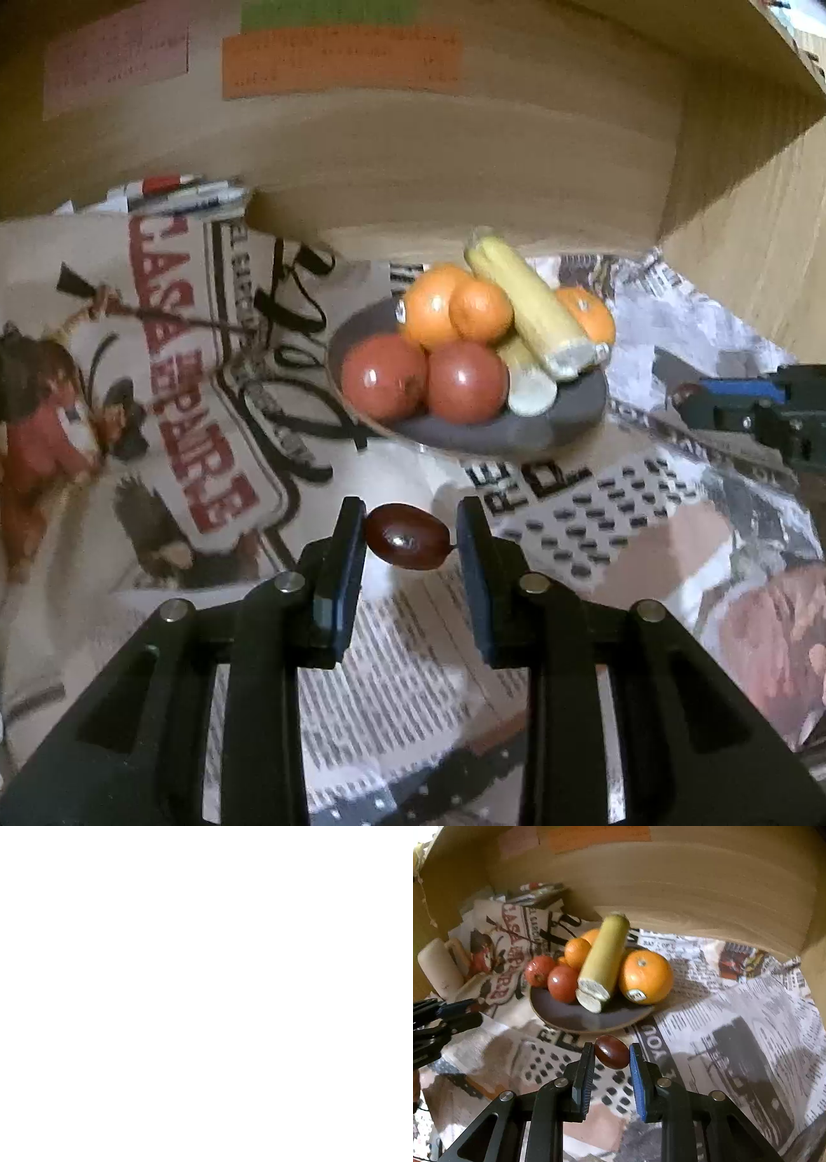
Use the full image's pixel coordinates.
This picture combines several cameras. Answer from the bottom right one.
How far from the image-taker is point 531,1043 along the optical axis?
0.646 ft

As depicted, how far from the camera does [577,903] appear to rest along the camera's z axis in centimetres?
35.5

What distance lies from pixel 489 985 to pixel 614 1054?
31.0cm

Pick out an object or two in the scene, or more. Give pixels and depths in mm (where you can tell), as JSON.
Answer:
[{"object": "dark plate", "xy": [563, 1013], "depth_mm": 216}, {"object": "pale cylinder", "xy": [440, 968]}]

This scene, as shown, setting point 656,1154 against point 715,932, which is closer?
point 656,1154

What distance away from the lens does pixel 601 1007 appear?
20.6cm

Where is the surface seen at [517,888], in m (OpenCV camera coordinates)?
(-0.267, -0.288, 0.364)

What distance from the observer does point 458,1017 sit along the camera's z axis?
130 millimetres

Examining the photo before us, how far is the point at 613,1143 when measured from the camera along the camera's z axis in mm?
111

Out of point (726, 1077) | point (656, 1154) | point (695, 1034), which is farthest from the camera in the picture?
point (695, 1034)

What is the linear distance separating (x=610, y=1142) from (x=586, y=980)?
0.490ft

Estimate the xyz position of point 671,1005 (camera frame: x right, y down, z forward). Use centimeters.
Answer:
(6.6, 1.4, 22.1)

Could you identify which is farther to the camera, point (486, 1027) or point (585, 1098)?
point (486, 1027)

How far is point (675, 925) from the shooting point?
0.315m

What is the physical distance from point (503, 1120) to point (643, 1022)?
0.592 ft

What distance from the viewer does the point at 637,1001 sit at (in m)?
0.192

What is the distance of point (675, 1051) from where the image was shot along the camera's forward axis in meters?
0.178
